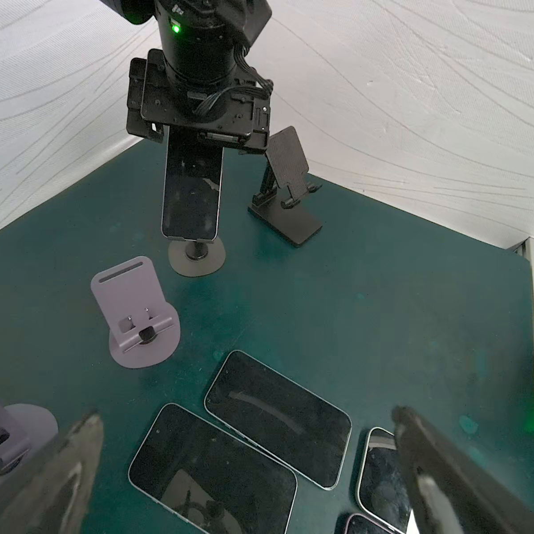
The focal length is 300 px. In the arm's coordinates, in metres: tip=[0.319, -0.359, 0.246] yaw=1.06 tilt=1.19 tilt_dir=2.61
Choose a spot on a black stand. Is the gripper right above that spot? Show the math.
Black stand: pixel (286, 162)
Spot straight below the gripper: (229, 503)
Gap right in the image ≈ 0.069 m
Gap up in the image ≈ 0.358 m
Image right, in the arm's axes = (cos(yaw), sin(yaw)) = (cos(1.06), sin(1.06)) = (0.489, 0.872)
Image up, in the arm's axes = (-sin(yaw), cos(yaw)) = (-0.872, 0.489)
Move = gap right × image right + gap up × image up = 0.069 × (0.489, 0.872) + 0.358 × (-0.872, 0.489) = (-0.278, 0.235) m
New position = tip + move = (0.319, -0.359) + (-0.278, 0.235) = (0.041, -0.124) m
Distance to move = √((-0.278)² + 0.235²) = 0.364 m
Lined up (within 0.02 m)? 0.364 ≥ 0.02, so no
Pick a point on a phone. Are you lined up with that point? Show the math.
Phone: pixel (268, 408)
Spot straight below the gripper: (229, 503)
Gap right in the image ≈ 0.039 m
Gap up in the image ≈ 0.073 m
Image right, in the arm's axes = (cos(yaw), sin(yaw)) = (cos(1.06), sin(1.06)) = (0.489, 0.872)
Image up, in the arm's axes = (-sin(yaw), cos(yaw)) = (-0.872, 0.489)
Move = gap right × image right + gap up × image up = 0.039 × (0.489, 0.872) + 0.073 × (-0.872, 0.489) = (-0.045, 0.070) m
New position = tip + move = (0.319, -0.359) + (-0.045, 0.070) = (0.274, -0.289) m
Distance to move = √((-0.045)² + 0.070²) = 0.083 m
Lined up (within 0.02 m)? 0.083 ≥ 0.02, so no
